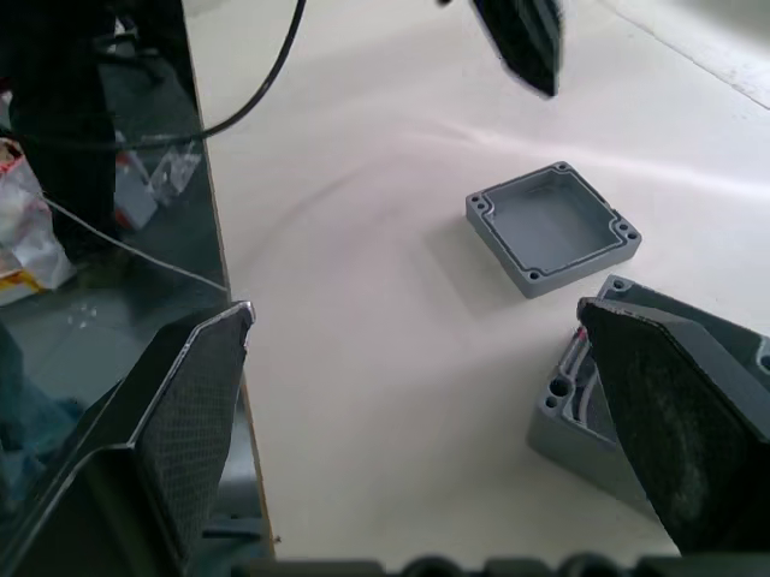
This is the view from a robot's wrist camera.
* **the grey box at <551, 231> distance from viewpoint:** 27 cm.
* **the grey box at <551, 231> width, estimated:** 7 cm.
